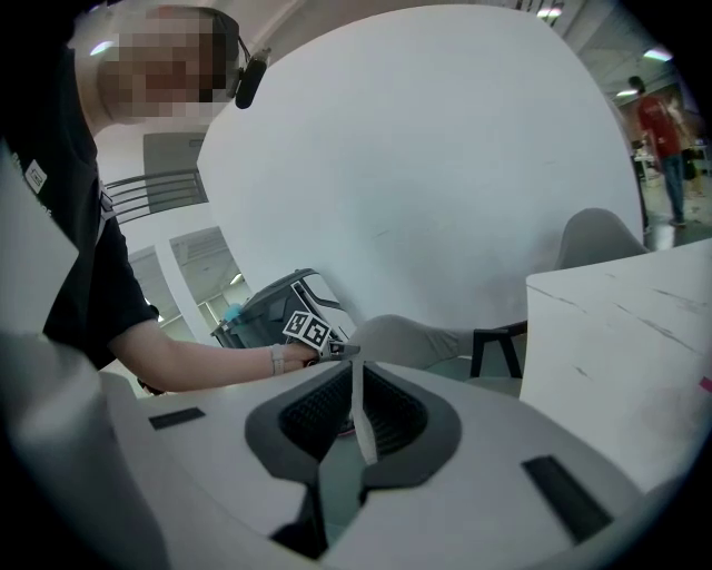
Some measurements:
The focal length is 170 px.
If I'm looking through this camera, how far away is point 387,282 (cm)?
120.5 centimetres

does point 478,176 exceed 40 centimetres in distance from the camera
yes

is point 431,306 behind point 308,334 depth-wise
yes

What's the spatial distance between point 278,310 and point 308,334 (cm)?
57.6 centimetres

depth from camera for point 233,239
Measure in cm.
193.3 centimetres

